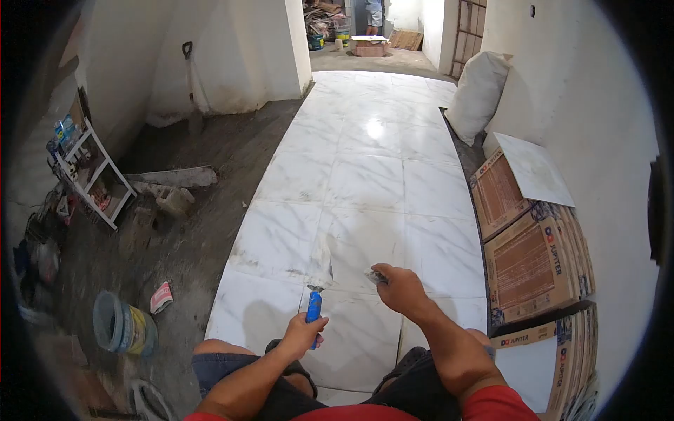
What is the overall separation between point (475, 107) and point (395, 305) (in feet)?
4.791

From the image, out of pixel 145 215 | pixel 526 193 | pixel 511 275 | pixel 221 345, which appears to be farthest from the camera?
pixel 145 215

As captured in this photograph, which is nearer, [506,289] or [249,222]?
[506,289]

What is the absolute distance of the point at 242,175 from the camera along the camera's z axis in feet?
4.075

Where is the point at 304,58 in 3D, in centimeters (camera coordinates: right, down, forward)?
(-28.2, -140.9, 162.0)

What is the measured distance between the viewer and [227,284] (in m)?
0.855

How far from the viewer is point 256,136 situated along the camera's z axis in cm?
147.7

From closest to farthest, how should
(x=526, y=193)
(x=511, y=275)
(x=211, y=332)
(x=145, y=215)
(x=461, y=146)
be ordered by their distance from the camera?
1. (x=526, y=193)
2. (x=511, y=275)
3. (x=211, y=332)
4. (x=145, y=215)
5. (x=461, y=146)

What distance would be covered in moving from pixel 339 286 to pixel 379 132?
1036 millimetres

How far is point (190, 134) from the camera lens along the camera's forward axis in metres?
1.642

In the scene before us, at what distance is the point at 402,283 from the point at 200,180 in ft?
4.259

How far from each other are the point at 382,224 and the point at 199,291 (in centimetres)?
94.6

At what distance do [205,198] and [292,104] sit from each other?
3.582ft

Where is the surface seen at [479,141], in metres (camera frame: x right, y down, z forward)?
(1.116, -0.541, 1.344)

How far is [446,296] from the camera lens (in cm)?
76.9

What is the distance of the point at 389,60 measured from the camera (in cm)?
239.8

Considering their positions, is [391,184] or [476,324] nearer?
[476,324]

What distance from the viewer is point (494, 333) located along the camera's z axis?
0.621 m

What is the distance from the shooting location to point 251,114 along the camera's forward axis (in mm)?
1694

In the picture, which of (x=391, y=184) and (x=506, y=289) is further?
(x=391, y=184)

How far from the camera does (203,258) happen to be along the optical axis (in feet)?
3.158

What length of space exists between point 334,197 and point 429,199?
49.2 cm

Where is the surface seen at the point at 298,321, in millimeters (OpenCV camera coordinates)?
(-80, 241, 427)
